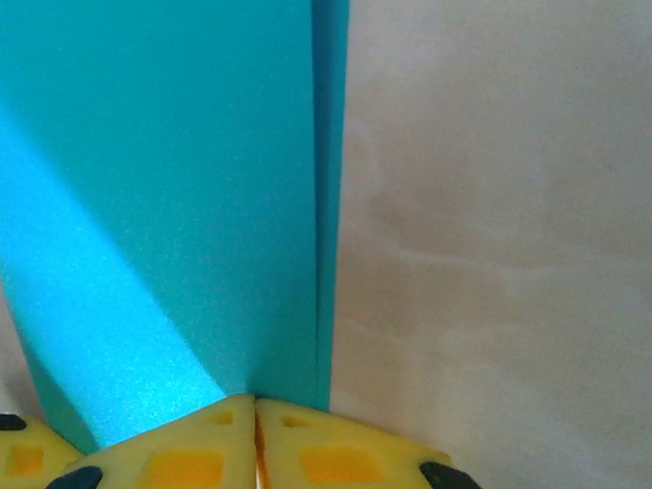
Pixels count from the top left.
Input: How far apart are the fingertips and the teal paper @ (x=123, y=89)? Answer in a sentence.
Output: The distance from the fingertips to the teal paper @ (x=123, y=89) is 6.6cm.
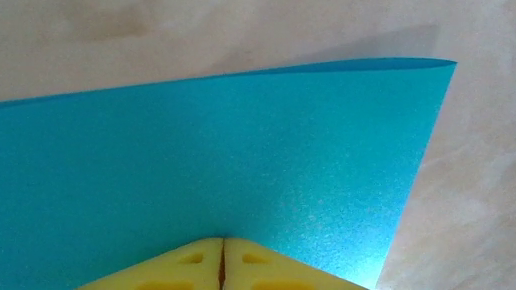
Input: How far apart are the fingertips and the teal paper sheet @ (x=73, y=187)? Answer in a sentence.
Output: The distance from the fingertips to the teal paper sheet @ (x=73, y=187) is 4.2cm.
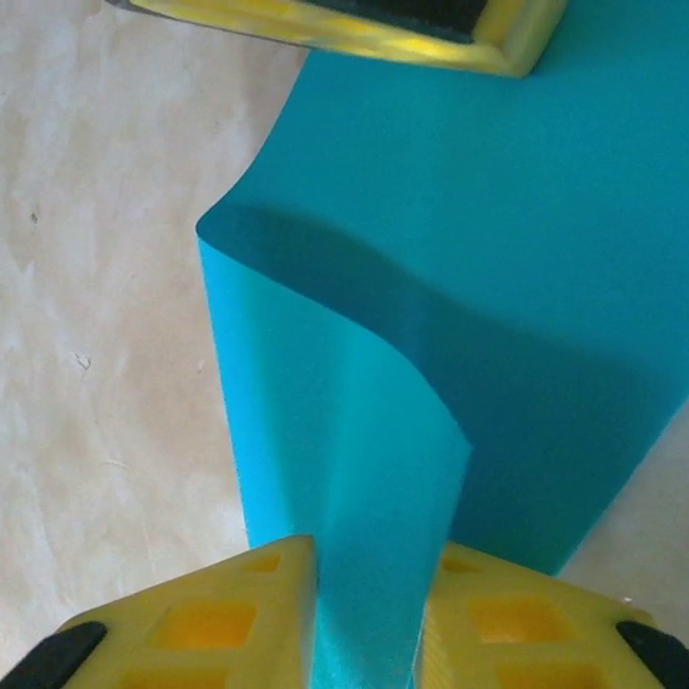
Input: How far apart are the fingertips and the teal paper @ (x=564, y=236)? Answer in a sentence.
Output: The distance from the fingertips to the teal paper @ (x=564, y=236) is 6.2cm.
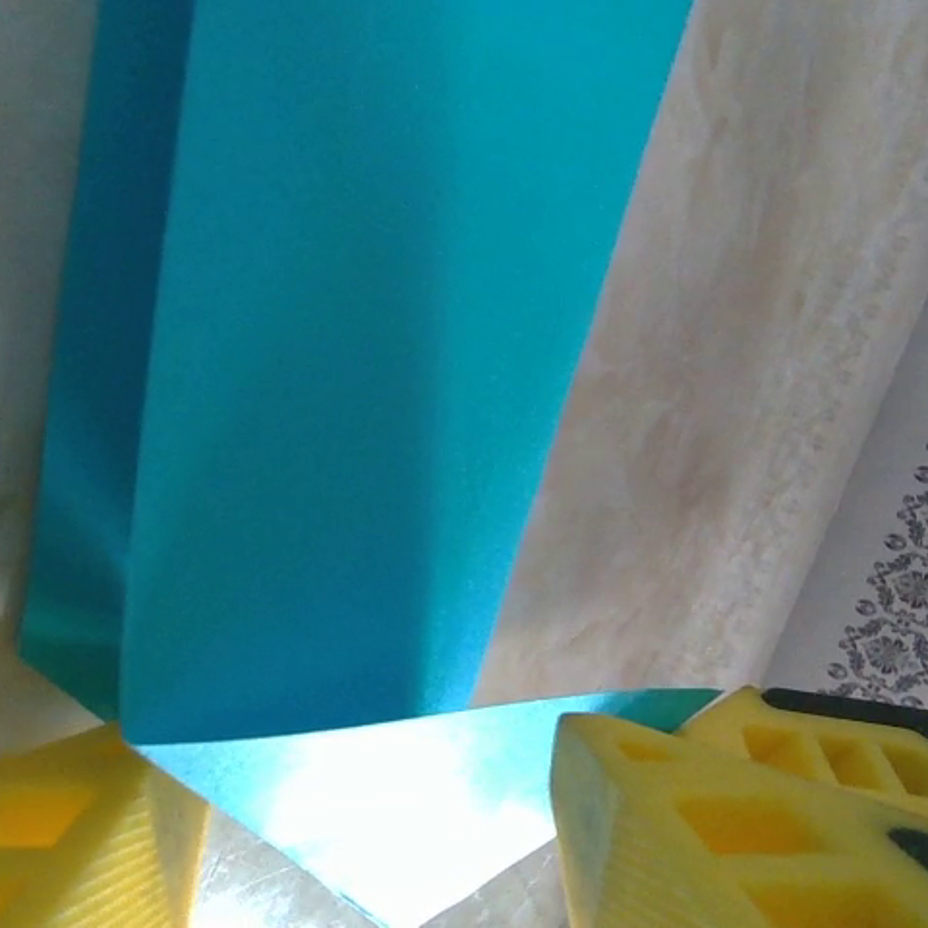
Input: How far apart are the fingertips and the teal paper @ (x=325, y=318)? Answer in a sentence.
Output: The distance from the fingertips to the teal paper @ (x=325, y=318) is 5.2cm.
